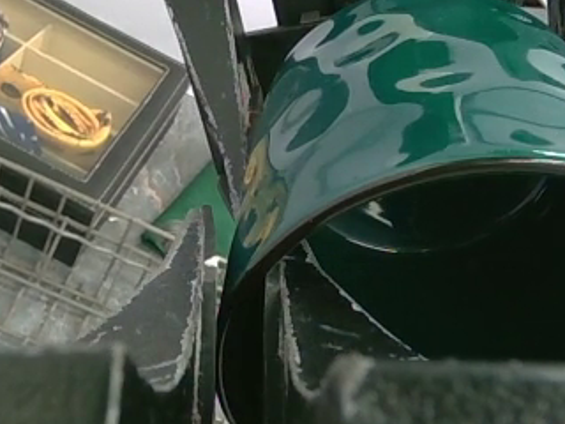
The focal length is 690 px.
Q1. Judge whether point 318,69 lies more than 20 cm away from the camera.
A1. No.

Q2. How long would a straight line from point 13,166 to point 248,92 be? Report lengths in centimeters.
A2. 41.2 cm.

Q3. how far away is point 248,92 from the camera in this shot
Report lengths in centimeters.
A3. 19.5 cm.

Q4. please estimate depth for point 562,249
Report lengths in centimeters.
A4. 16.8 cm.

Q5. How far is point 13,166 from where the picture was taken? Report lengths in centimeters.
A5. 55.1 cm.

